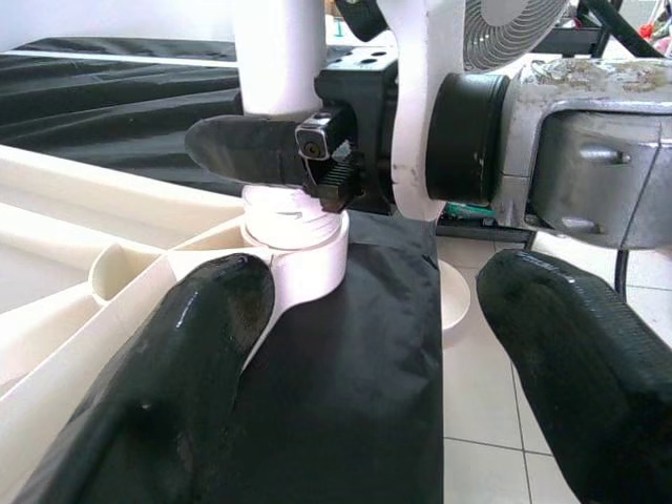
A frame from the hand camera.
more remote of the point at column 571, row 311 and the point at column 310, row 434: The point at column 310, row 434
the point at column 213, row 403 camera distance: 7 cm
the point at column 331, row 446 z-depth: 19 cm
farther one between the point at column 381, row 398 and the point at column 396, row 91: The point at column 381, row 398
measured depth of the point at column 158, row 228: 28 cm
